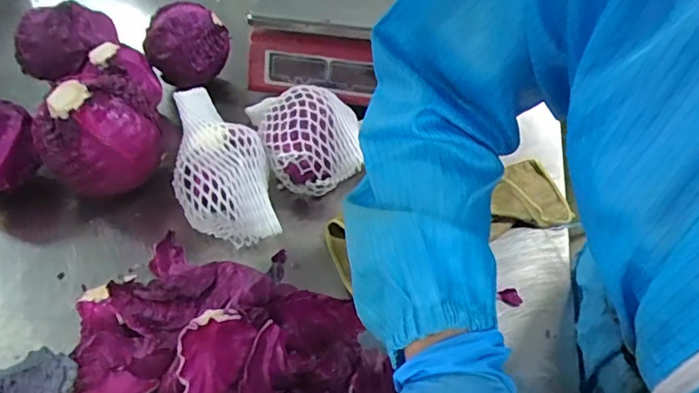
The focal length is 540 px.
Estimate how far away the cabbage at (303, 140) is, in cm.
56.6
